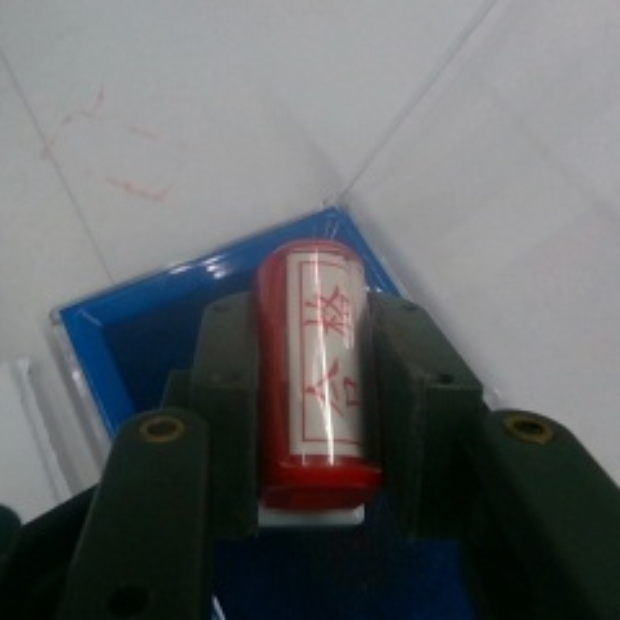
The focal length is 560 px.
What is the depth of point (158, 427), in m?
0.07
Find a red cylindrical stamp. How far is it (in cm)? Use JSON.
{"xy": [319, 471], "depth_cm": 7.9}
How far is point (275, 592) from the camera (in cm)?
11.7
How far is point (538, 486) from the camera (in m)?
0.06
